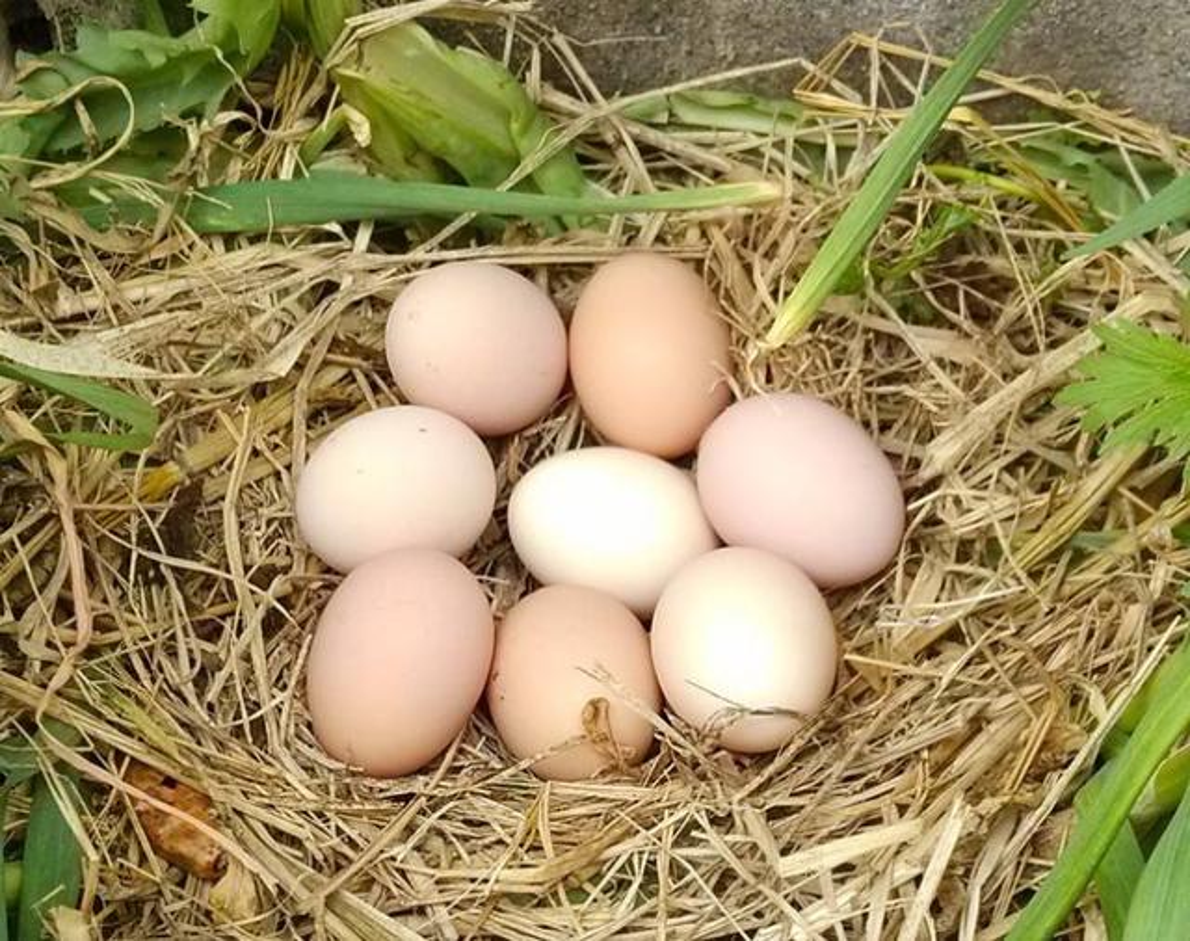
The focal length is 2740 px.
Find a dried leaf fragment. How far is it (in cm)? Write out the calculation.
Pixel: (173, 826)
Endpoints: (134, 763), (216, 878)
Size in the image = √((216 − 134)² + (878 − 763)²) = 141 px
True size ≈ 3.5 cm
Depth = focal length × true size ÷ size in the image = 2740 × 3.5 ÷ 141 = 68.0 cm
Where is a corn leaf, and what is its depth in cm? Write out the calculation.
Pixel: (400, 201)
Endpoints: (82, 212), (780, 196)
Size in the image = √((780 − 82)² + (212 − 196)²) = 698 px
True size ≈ 18.8 cm
Depth = focal length × true size ÷ size in the image = 2740 × 18.8 ÷ 698 = 73.8 cm
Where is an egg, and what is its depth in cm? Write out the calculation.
Pixel: (398, 661)
Endpoints: (357, 767), (441, 553)
Size in the image = √((441 − 357)² + (767 − 553)²) = 230 px
True size ≈ 5.7 cm
Depth = focal length × true size ÷ size in the image = 2740 × 5.7 ÷ 230 = 67.9 cm
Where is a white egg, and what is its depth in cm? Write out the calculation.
Pixel: (608, 523)
Endpoints: (508, 510), (714, 536)
Size in the image = √((714 − 508)² + (536 − 510)²) = 208 px
True size ≈ 5.4 cm
Depth = focal length × true size ÷ size in the image = 2740 × 5.4 ÷ 208 = 71.1 cm
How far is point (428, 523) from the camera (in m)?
0.708
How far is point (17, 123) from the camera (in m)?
0.734
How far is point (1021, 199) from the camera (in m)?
0.765
